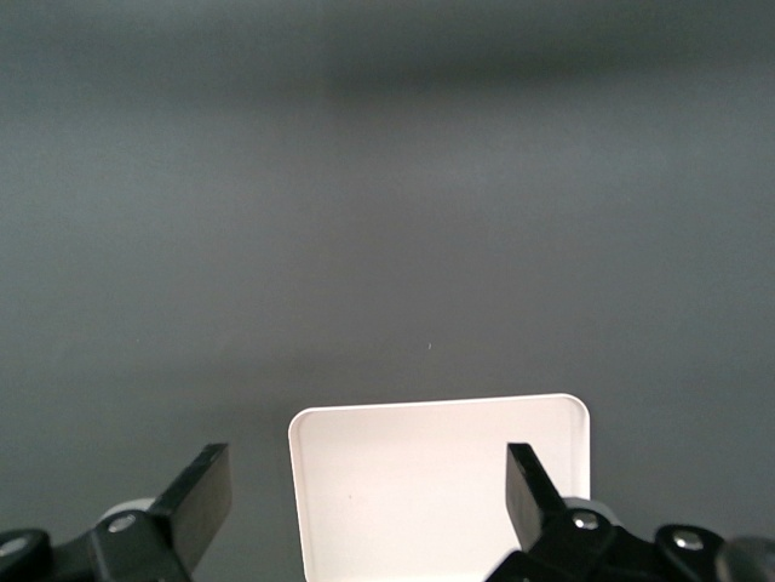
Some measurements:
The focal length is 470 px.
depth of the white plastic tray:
0.60 meters
